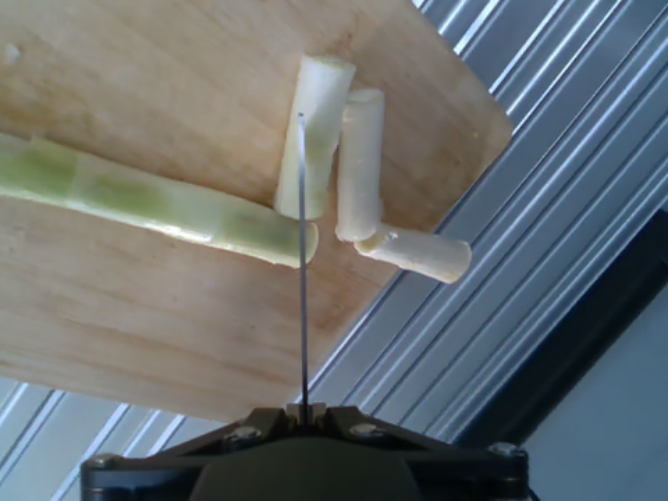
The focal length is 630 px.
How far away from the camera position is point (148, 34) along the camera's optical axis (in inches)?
8.66

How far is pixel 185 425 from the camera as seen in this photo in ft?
1.20

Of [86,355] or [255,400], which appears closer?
[86,355]

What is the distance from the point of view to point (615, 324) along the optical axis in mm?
532

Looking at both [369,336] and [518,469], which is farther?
[369,336]

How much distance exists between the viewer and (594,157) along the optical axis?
1.418 ft

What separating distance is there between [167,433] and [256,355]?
71 millimetres

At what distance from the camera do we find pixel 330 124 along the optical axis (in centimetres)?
27.0

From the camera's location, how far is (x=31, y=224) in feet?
0.79

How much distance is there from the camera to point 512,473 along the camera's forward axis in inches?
4.58

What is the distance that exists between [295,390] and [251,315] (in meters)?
0.08

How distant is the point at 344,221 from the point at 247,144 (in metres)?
0.07

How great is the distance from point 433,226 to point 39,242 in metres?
0.21

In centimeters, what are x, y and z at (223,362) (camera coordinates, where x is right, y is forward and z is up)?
(-6.0, 33.9, -6.1)

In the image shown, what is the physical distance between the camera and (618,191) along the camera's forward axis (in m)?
0.47

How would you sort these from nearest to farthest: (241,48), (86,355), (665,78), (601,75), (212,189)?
(241,48) → (212,189) → (86,355) → (601,75) → (665,78)

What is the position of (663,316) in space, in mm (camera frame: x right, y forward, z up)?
(337, 657, -68)

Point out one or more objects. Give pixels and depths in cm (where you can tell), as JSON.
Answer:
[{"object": "wooden cutting board", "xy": [80, 320], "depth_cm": 27.6}, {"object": "scallion stalk", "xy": [80, 181], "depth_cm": 22.3}, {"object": "blade", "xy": [302, 251]}]
